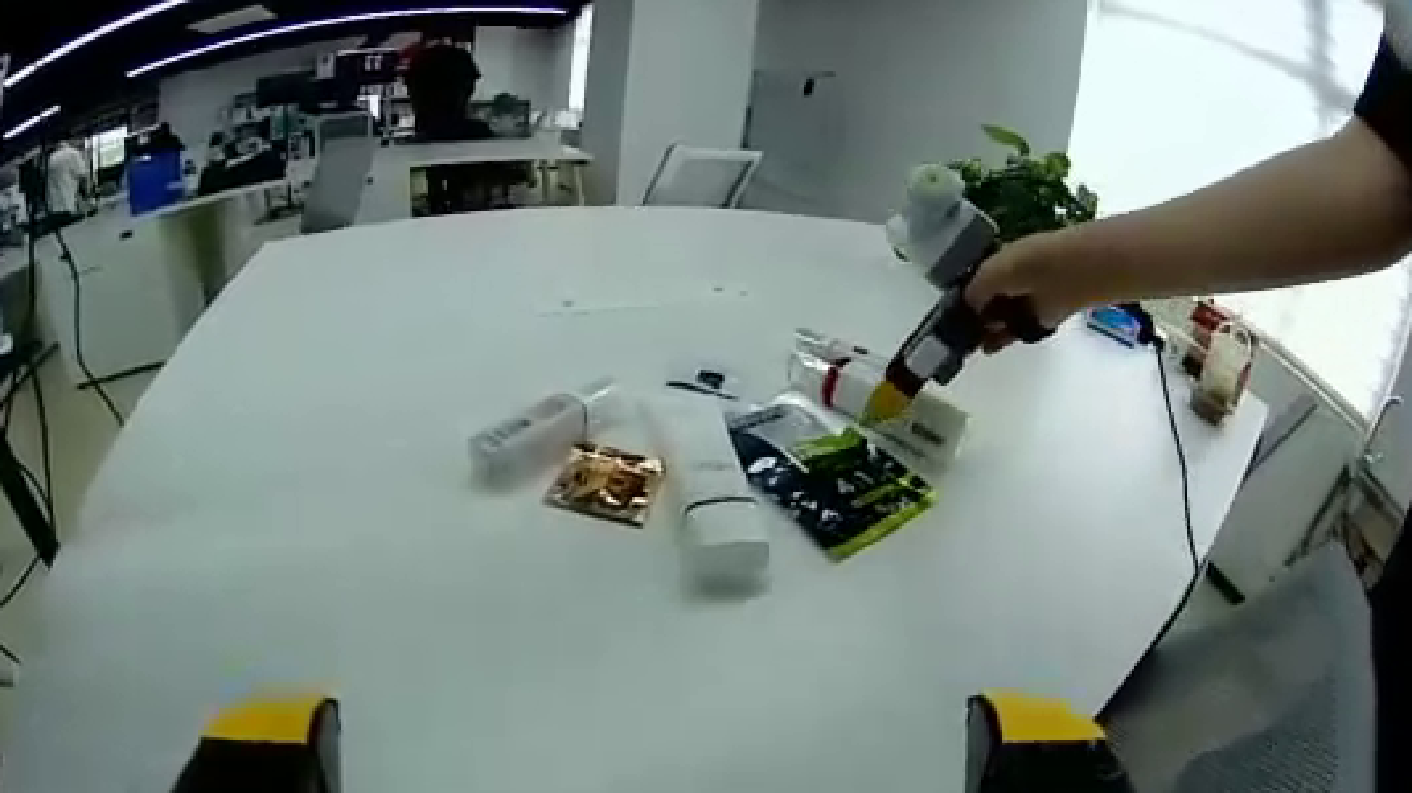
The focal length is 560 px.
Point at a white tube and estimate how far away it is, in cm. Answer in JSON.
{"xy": [728, 548], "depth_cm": 28.6}
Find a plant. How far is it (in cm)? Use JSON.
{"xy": [1027, 196], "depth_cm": 74.8}
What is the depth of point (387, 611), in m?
0.254
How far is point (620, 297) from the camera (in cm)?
64.9
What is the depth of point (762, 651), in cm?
26.1
